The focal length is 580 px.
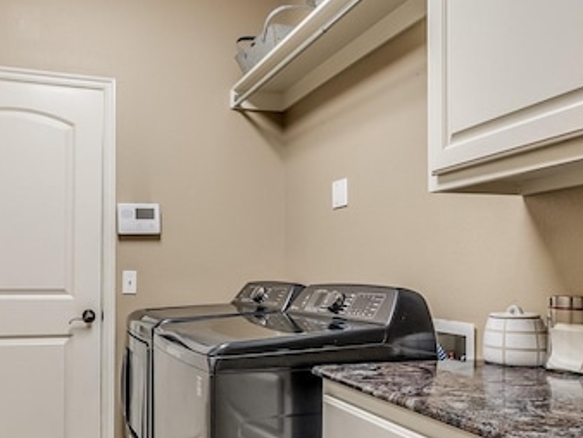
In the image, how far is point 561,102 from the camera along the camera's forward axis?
1168 millimetres

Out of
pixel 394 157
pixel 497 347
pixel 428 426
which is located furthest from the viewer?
pixel 394 157

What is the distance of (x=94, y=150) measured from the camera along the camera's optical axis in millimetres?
2746

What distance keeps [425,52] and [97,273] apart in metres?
1.69

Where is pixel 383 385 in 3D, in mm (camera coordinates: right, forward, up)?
(187, 1205, -345)

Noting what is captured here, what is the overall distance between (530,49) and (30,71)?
7.31 ft

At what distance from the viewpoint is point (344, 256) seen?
8.31 ft

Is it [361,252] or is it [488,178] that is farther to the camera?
[361,252]

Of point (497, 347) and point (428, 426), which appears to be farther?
point (497, 347)

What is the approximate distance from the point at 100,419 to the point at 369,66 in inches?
77.4

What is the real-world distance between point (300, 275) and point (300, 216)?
292mm

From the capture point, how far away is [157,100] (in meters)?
2.90

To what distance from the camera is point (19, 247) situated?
2.55 metres

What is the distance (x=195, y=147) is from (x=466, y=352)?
1.71 metres

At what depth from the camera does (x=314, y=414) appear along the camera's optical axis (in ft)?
4.92

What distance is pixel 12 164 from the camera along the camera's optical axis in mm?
2587

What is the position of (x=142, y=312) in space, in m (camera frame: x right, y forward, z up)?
(-0.64, 2.40, -0.40)

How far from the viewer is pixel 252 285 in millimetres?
2842

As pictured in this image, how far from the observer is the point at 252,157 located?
121 inches

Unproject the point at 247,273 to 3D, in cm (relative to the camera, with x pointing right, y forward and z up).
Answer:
(-23, 300, -28)

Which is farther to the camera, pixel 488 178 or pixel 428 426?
pixel 488 178

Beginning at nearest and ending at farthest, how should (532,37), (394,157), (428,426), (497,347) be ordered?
1. (428,426)
2. (532,37)
3. (497,347)
4. (394,157)

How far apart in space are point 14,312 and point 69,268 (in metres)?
0.33
